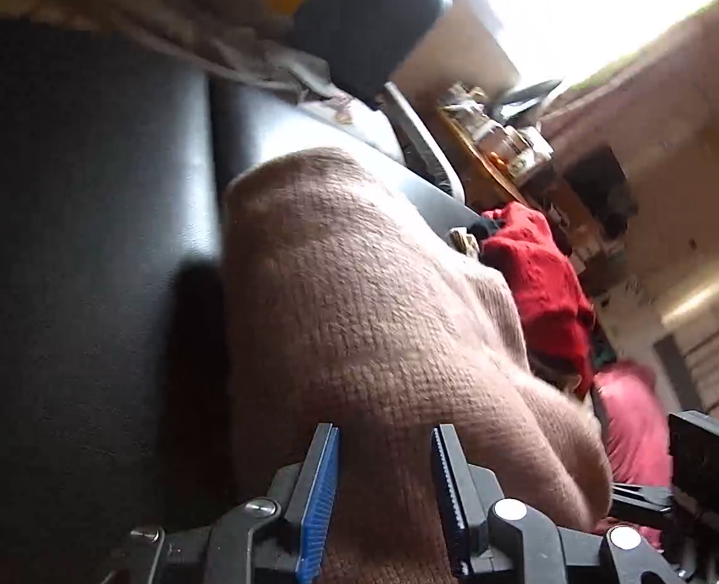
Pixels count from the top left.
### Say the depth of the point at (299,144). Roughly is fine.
16 inches or so.

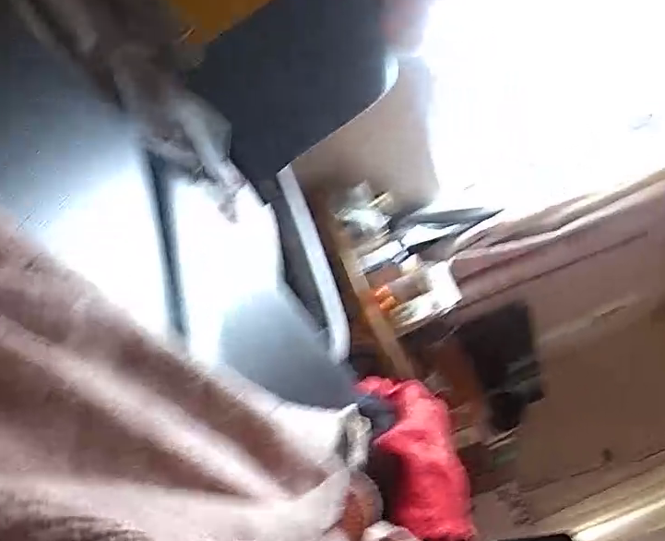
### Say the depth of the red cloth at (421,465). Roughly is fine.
25 inches or so.

